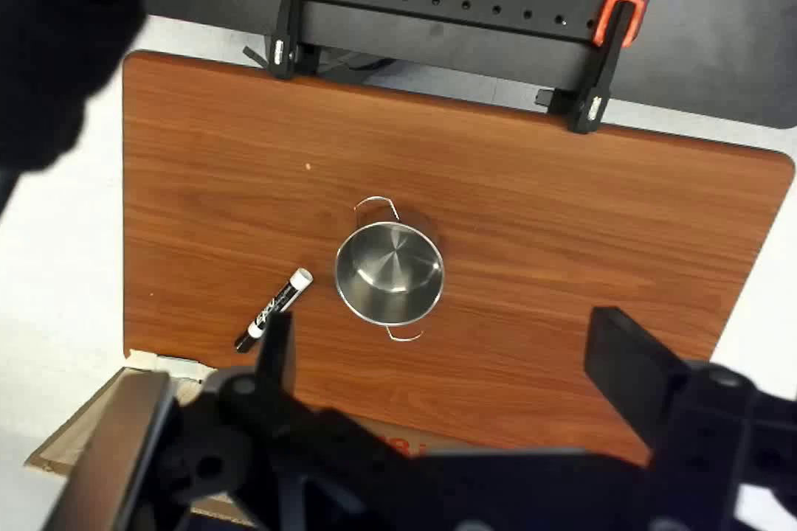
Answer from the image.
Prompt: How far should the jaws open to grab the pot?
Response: 10.1 cm

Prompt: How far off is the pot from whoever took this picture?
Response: 51.9 cm

